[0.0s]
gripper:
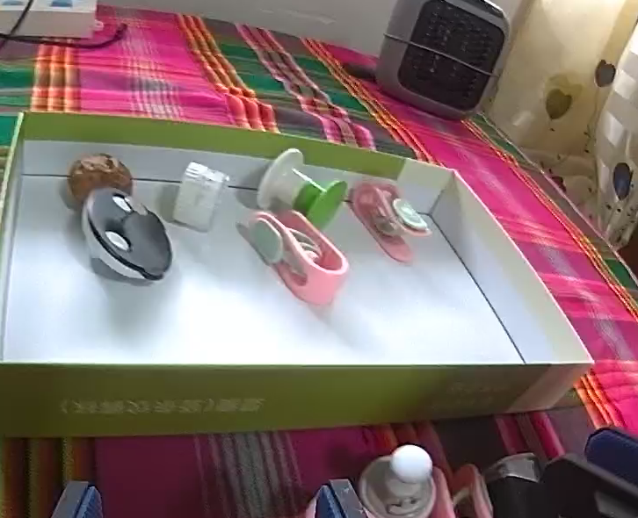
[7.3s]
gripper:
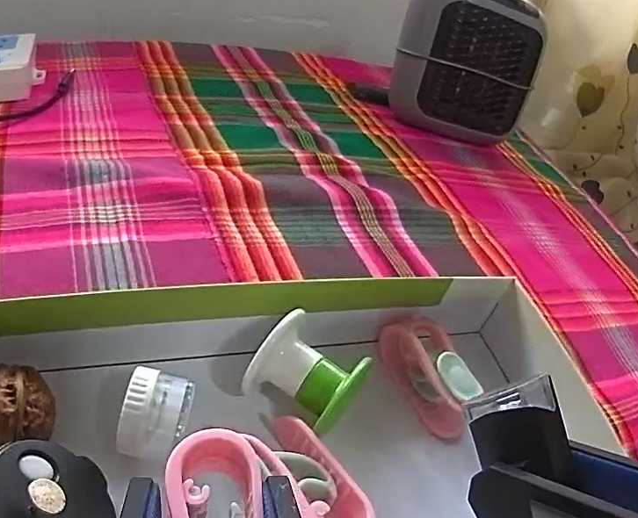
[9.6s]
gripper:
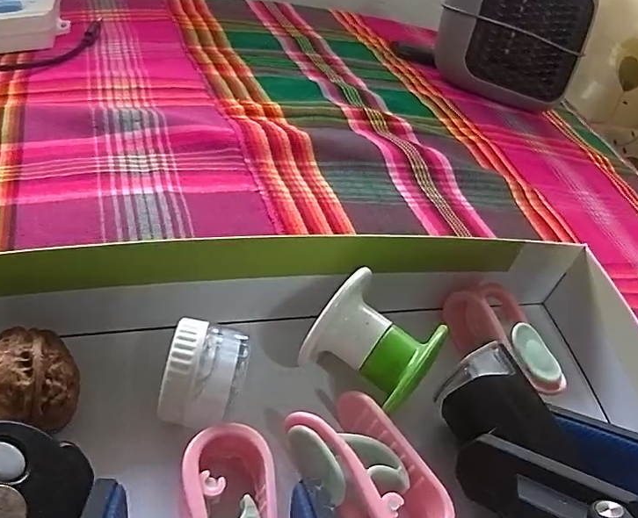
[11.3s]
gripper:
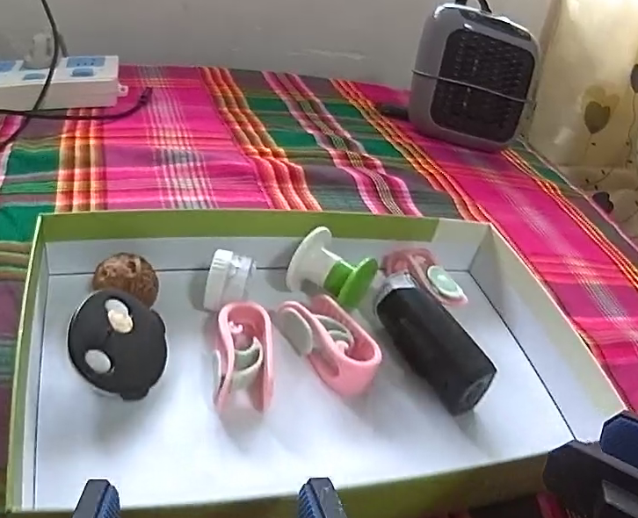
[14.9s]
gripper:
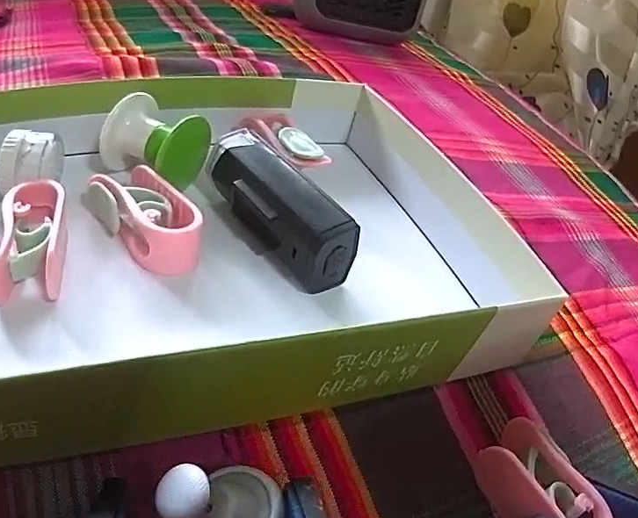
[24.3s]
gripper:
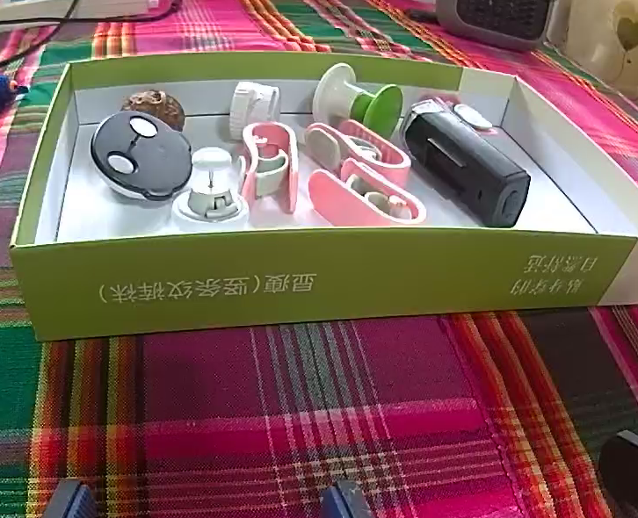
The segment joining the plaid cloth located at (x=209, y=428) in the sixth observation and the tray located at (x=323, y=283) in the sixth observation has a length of 5.2 centimeters.
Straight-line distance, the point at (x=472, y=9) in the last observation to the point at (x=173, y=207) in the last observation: 40.8 centimeters.
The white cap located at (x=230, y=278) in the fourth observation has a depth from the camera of 22.7 centimeters.
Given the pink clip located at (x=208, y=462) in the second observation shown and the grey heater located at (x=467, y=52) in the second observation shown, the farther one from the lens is the grey heater.
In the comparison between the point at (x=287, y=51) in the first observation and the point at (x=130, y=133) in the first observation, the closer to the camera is the point at (x=130, y=133) in the first observation.
